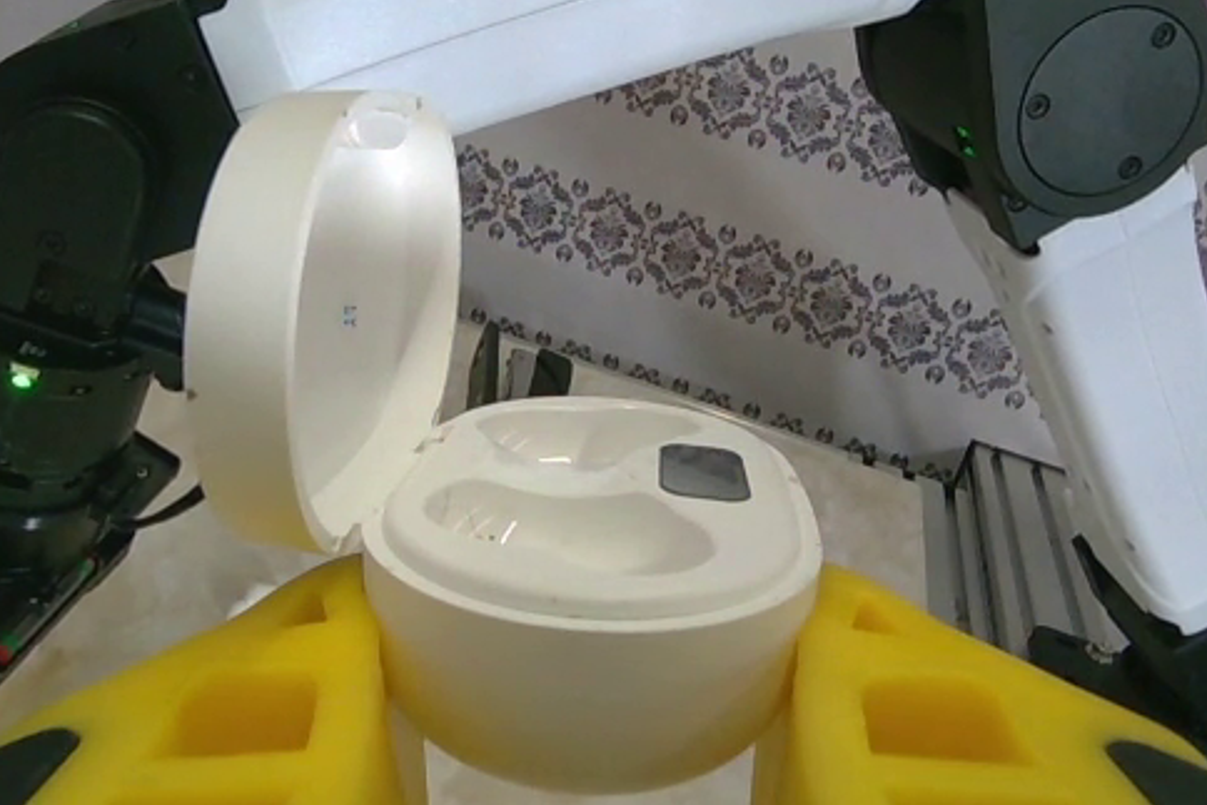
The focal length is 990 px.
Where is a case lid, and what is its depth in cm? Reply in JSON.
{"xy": [322, 302], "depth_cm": 7.9}
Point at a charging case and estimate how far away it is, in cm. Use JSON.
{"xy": [554, 529], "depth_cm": 8.0}
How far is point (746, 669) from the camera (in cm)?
7.2
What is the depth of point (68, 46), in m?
0.22
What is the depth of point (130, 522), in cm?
34.4
